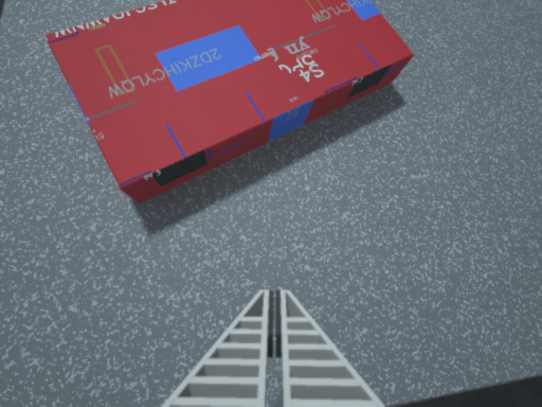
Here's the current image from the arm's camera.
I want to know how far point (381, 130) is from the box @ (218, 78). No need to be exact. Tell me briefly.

The vector from point (381, 130) to the box @ (218, 78) has a length of 5 inches.

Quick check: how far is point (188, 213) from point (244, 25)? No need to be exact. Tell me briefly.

The distance separating point (188, 213) and point (244, 25) is roughly 5 inches.

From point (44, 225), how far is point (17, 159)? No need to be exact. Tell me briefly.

The real-world distance between point (44, 225) and point (17, 159) is approximately 2 inches.

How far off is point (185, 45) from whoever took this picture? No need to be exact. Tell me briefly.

The distance between the lens and point (185, 45) is 6 inches.

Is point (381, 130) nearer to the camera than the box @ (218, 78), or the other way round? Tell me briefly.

Comparing the box @ (218, 78) with point (381, 130), the nearer to the camera is the box @ (218, 78).

